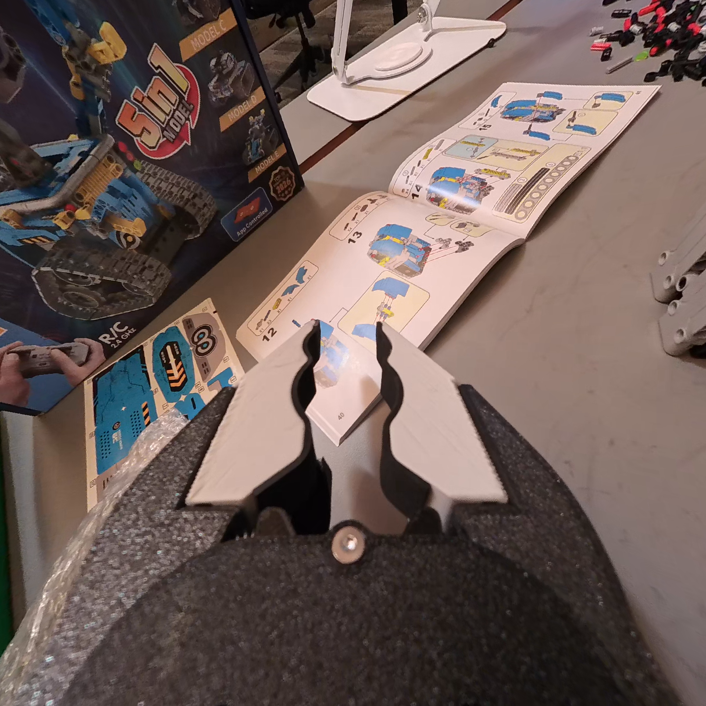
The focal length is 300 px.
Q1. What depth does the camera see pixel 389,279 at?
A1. Looks like 20.5cm.

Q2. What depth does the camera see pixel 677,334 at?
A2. Looks like 13.9cm.

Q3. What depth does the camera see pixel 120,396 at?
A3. Looks like 23.8cm.

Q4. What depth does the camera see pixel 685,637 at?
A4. Looks like 10.3cm.

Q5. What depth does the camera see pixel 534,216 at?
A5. Looks like 19.9cm.

